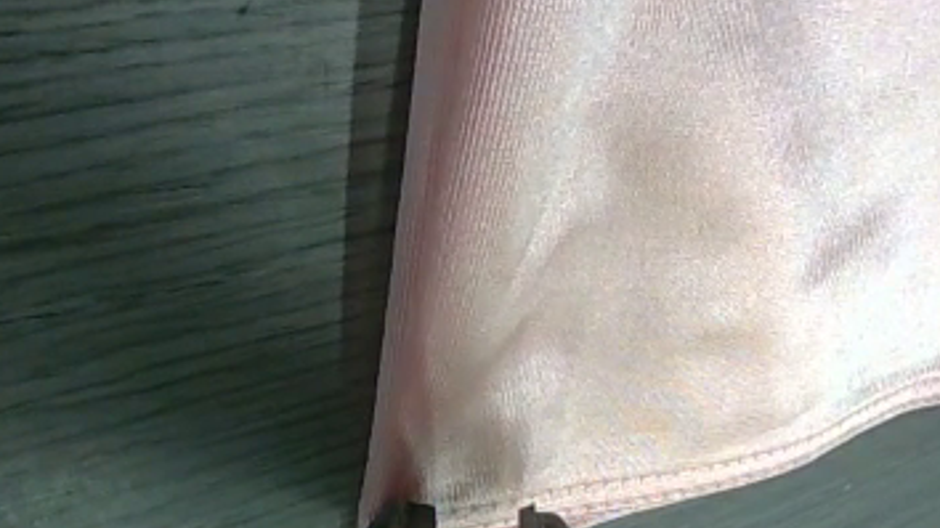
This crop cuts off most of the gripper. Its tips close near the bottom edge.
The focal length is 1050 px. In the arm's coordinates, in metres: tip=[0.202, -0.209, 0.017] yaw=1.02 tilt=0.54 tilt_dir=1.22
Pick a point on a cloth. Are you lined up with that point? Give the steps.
Cloth: pixel (859, 86)
Spot straight below the gripper: (452, 501)
Error right in the image ≈ 0.065 m
Error up in the image ≈ 0.049 m
Image right, in the arm's axes = (cos(yaw), sin(yaw)) = (cos(1.02), sin(1.02)) = (0.523, 0.852)
Image up, in the arm's axes = (-sin(yaw), cos(yaw)) = (-0.852, 0.523)
Move = error right × image right + error up × image up = 0.065 × (0.523, 0.852) + 0.049 × (-0.852, 0.523) = (-0.008, 0.081) m
New position = tip + move = (0.202, -0.209) + (-0.008, 0.081) = (0.194, -0.128) m
Length of the move = √((-0.008)² + 0.081²) = 0.081 m
Lined up (within 0.02 m)? 0.081 ≥ 0.02, so no
